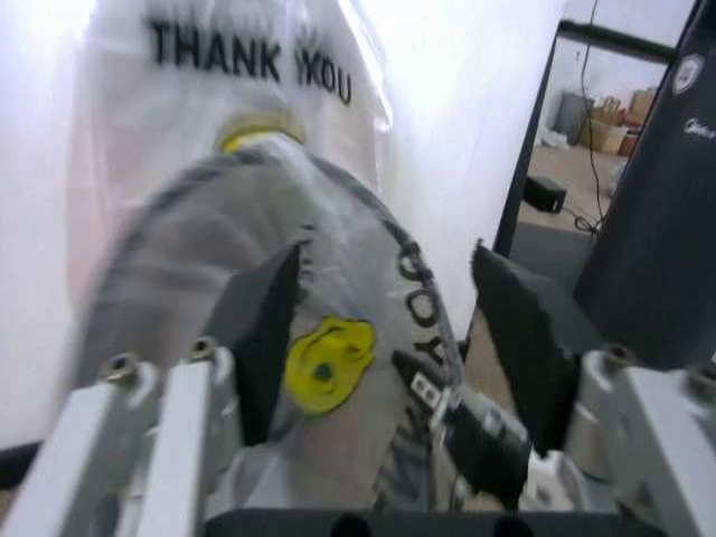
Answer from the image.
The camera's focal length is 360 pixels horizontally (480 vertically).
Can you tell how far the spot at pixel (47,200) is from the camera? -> ~38.2 centimetres
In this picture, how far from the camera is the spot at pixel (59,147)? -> ~36.9 centimetres
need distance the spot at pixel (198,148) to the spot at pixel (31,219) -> ~18.6 centimetres
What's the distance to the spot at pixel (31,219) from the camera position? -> ~38.2 centimetres
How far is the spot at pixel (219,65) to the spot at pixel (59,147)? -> ~17.6 centimetres
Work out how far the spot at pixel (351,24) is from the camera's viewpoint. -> ~37.2 centimetres
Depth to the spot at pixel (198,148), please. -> ~38.4 centimetres
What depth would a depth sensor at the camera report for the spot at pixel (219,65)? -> ~37.1 centimetres
